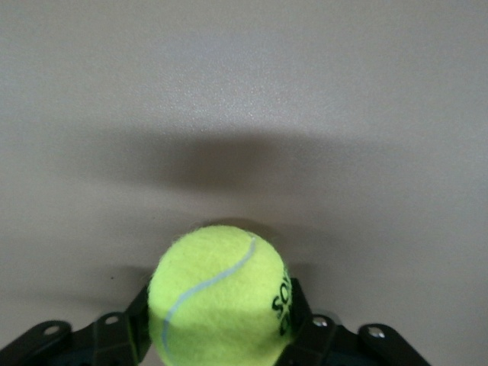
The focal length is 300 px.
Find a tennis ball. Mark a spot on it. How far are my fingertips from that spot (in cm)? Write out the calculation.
Where the fingertips would meet: at (226, 291), depth ≈ 16.4 cm
Tennis ball: at (221, 286), depth ≈ 11.6 cm
Ahead = object depth − fingertip depth = 11.6 − 16.4 = -4.8 cm
Right of the fingertips ≈ 0.1 cm
Down from the fingertips ≈ -2.0 cm
Distance = √(ahead² + right² + down²) = √((-4.8)² + 0.1² + (-2.0)²) = 5.2 cm
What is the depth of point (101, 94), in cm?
15.5
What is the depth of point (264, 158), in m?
0.161
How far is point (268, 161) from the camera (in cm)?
16.1
